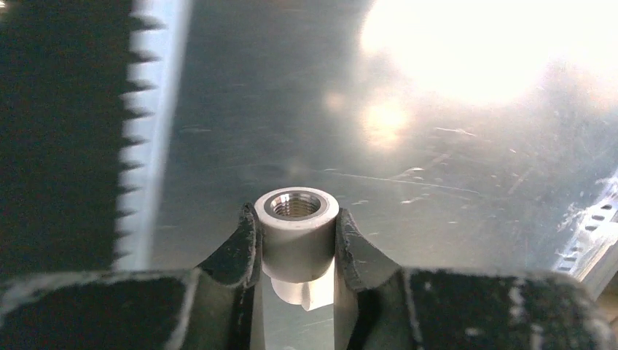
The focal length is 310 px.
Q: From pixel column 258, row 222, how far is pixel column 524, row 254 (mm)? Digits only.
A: 241
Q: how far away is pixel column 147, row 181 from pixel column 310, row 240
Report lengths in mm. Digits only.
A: 75
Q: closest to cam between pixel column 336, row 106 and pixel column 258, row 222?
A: pixel column 258, row 222
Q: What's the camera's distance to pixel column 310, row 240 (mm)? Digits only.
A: 125
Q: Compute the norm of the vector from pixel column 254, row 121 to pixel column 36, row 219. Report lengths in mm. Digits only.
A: 96
